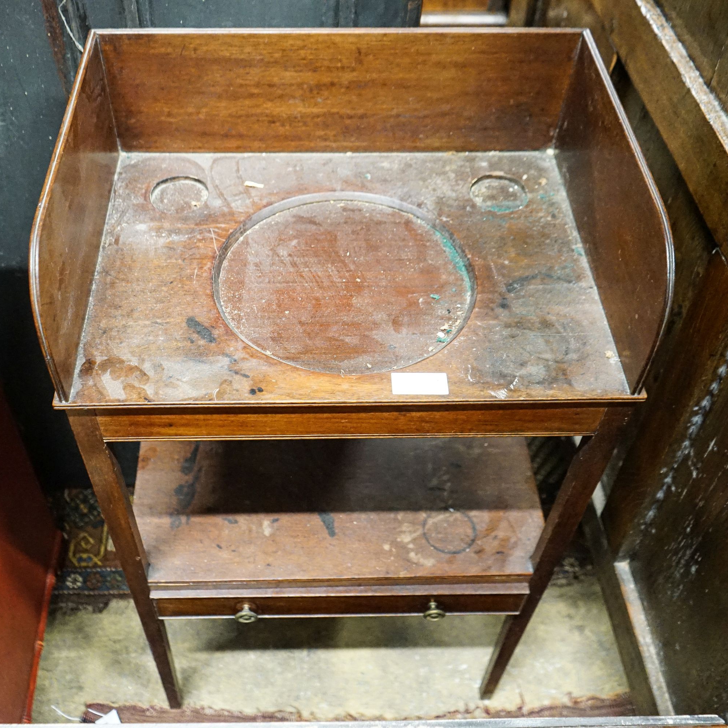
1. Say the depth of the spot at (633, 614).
Roughly 1378 mm from the viewpoint.
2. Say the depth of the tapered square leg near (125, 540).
Roughly 1090 mm from the viewpoint.
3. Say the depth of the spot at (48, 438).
Roughly 1532 mm from the viewpoint.
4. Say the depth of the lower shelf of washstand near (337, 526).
Roughly 1224 mm from the viewpoint.
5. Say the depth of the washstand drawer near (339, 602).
Roughly 1200 mm from the viewpoint.
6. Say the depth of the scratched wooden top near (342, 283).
Roughly 1057 mm from the viewpoint.
